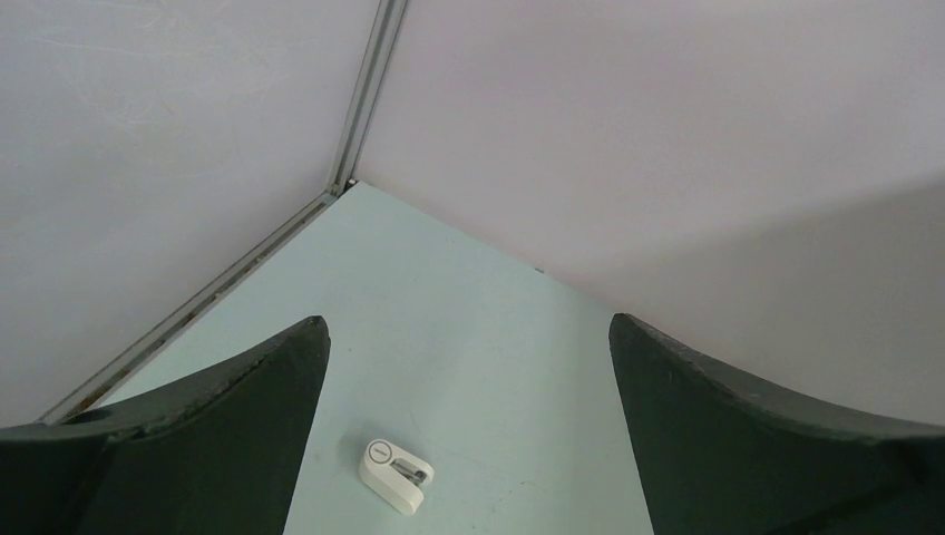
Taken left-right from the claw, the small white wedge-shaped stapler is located 6.8 cm left.
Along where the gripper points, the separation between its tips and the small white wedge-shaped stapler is 4.5 cm.
